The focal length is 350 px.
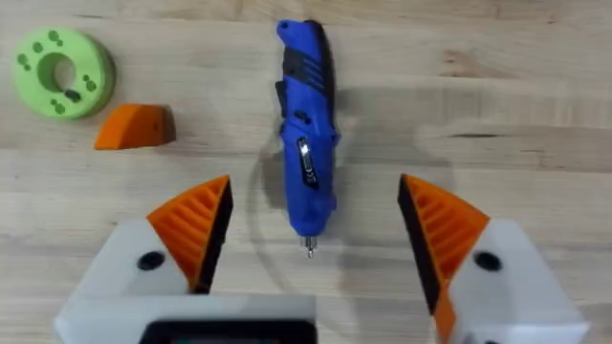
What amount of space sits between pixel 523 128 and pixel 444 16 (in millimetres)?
139

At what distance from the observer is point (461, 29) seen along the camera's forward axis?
1.133 ft

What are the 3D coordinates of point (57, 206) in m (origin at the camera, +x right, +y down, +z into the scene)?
(-0.268, 0.043, 0.370)

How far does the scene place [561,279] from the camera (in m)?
0.37

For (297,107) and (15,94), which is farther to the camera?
(15,94)

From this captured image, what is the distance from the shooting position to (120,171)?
0.36 m

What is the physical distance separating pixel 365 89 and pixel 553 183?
217 mm

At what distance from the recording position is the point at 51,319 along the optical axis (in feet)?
1.26

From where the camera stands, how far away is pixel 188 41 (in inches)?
13.78

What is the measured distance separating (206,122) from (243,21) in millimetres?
108

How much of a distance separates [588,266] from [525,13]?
27.0 centimetres

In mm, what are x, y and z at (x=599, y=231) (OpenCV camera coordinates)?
(302, 68, 365)

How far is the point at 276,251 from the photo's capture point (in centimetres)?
37.2

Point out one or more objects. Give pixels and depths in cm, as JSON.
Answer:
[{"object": "blue pen-shaped screwdriver", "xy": [306, 143], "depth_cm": 31.7}]

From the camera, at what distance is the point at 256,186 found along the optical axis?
365mm

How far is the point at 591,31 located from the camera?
13.54 inches

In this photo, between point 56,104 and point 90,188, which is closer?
point 56,104
